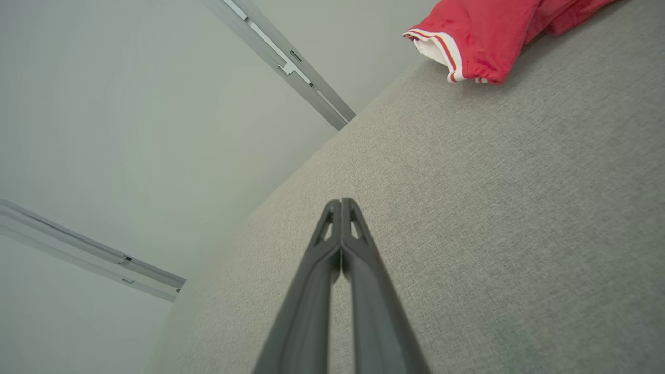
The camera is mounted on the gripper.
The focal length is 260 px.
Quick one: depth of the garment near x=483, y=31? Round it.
0.23 meters

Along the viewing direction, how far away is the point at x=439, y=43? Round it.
0.28 meters

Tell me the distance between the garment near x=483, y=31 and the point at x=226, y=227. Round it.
0.98 meters

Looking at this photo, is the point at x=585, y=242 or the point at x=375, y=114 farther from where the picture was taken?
the point at x=375, y=114

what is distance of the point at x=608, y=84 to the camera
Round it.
0.17 meters

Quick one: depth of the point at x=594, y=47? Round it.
0.19 meters

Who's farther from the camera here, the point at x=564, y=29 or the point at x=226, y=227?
the point at x=226, y=227

